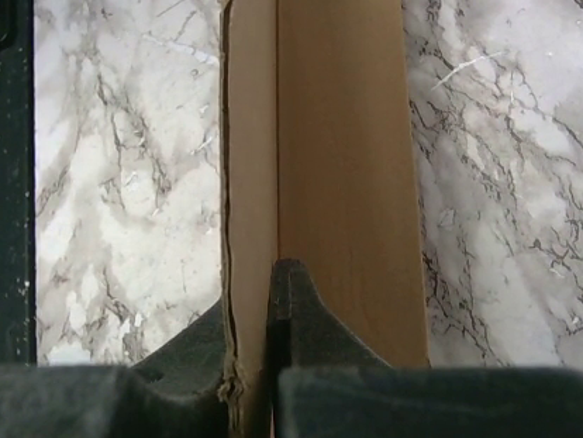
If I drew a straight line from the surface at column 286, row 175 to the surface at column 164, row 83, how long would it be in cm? 21.5 cm.
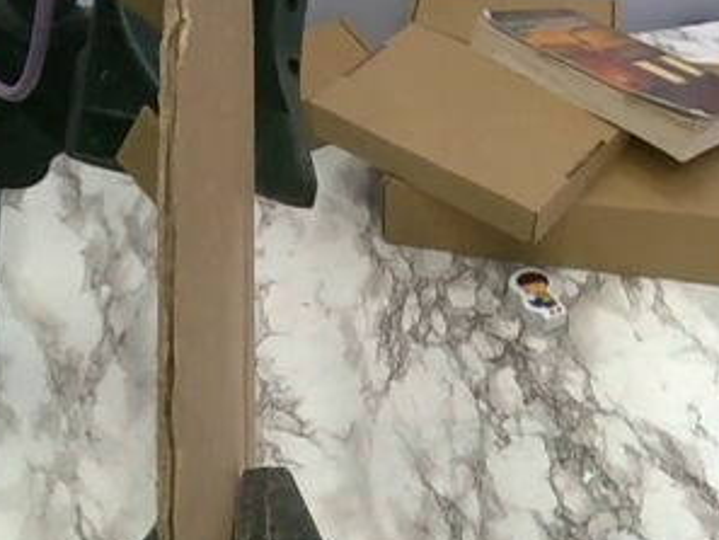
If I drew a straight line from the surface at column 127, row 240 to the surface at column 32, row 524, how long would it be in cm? 26.4 cm.
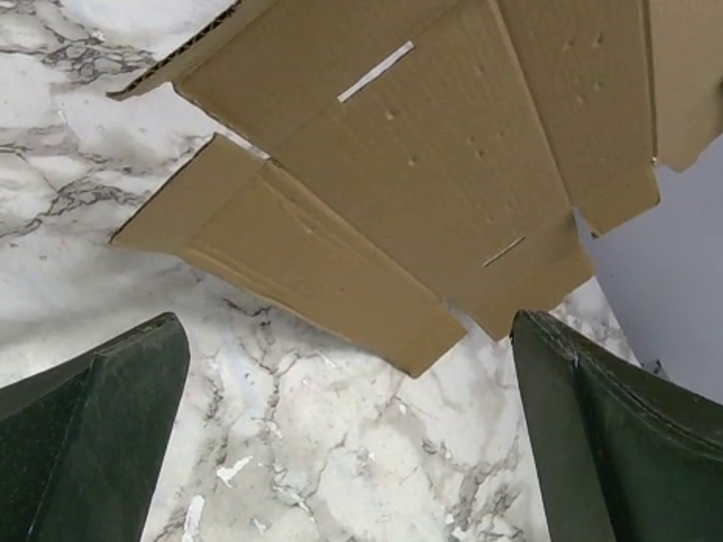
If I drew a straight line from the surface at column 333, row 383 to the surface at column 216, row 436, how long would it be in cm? 8.2 cm.
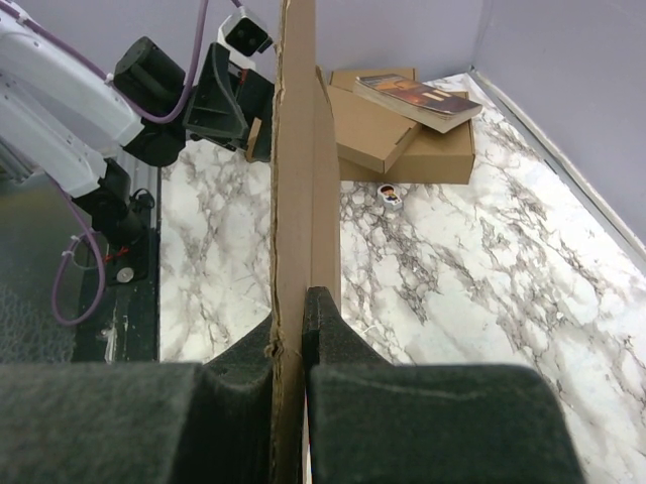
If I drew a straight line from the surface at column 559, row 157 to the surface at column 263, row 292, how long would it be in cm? 57.8 cm.
